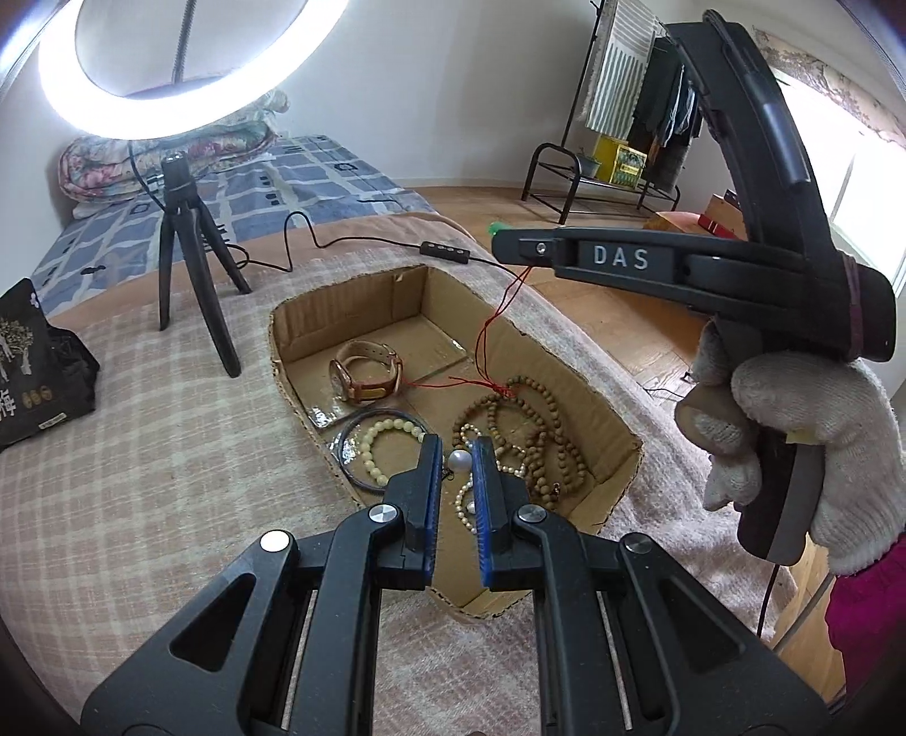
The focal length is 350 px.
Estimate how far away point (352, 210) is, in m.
0.578
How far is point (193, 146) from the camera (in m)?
0.637
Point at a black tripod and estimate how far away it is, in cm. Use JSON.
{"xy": [187, 215], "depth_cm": 21.0}
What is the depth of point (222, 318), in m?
0.264
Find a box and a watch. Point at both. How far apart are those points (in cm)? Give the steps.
Box: at (621, 162), depth: about 166.8 cm
Watch: at (347, 389), depth: about 25.0 cm
Offset in the image plane: about 159.6 cm
Depth offset = 166.8 - 25.0 = 141.8 cm
Distance = sqrt(offset in the image plane^2 + depth offset^2) = sqrt(159.6^2 + 141.8^2) = 213.5 cm
